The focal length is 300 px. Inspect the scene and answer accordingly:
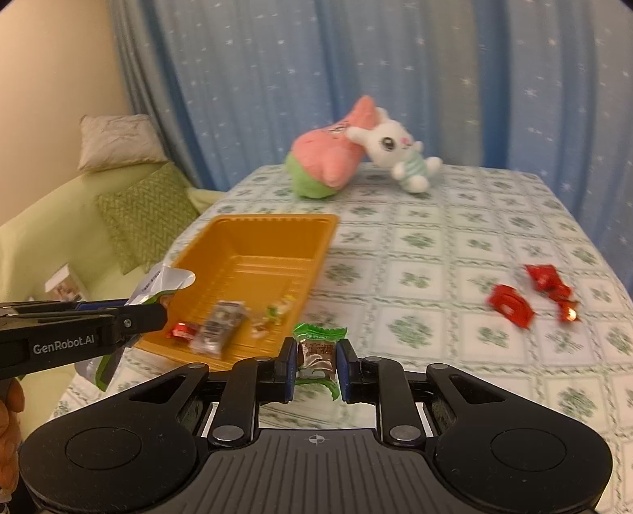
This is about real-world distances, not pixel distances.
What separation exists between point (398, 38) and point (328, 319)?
76.8cm

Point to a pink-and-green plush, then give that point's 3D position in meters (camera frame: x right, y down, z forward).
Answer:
[329,161], at (0.024, -0.175, 0.536)

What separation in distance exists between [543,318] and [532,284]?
6.3 centimetres

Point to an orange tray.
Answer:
(317,252)

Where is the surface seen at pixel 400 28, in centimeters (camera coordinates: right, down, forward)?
(22.8, -62.9, 62.8)

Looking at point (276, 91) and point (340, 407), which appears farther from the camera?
point (276, 91)

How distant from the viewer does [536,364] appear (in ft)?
0.820

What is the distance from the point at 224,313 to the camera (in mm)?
361

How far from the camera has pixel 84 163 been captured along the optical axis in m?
0.987

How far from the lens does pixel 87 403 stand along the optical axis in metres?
0.282

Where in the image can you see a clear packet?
[220,327]

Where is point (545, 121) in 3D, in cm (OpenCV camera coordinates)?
(59.4, -36.4, 55.9)

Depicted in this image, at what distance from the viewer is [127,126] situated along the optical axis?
3.819 ft

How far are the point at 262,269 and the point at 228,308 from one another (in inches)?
4.20

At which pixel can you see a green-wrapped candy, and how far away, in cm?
[319,350], 13.0 cm

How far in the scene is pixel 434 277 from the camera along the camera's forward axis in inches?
15.29

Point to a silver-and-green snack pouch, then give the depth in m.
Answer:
[163, 281], 0.201 m

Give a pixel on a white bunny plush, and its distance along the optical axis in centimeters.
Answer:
(400, 151), 54.8 centimeters

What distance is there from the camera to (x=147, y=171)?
120.9 centimetres

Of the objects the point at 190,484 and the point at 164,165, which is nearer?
the point at 190,484

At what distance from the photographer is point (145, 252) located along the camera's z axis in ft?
3.682

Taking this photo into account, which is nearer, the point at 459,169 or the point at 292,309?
the point at 292,309

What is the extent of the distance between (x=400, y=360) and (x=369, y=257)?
0.180 m
